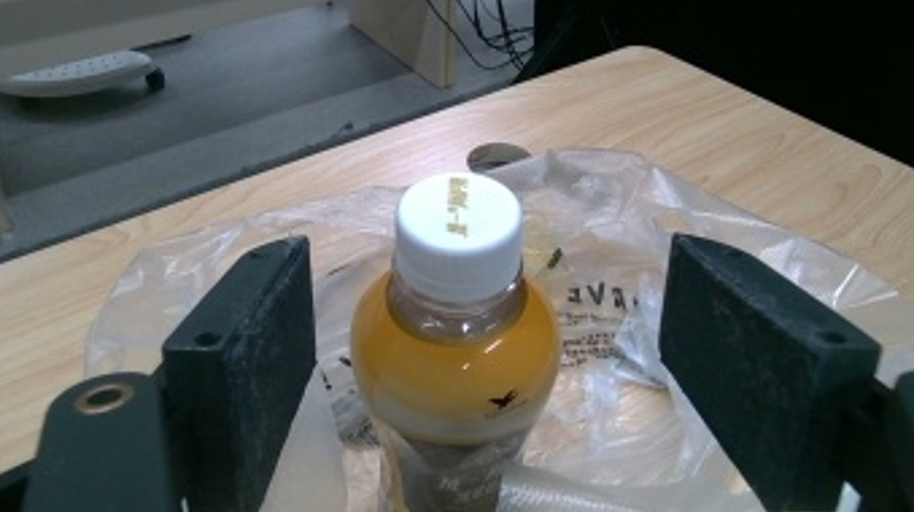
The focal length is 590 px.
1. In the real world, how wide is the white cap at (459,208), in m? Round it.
Just about 0.03 m.
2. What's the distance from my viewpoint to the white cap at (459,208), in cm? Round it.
It's roughly 13 cm from the lens.
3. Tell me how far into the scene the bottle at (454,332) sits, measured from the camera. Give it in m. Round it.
It's about 0.14 m away.
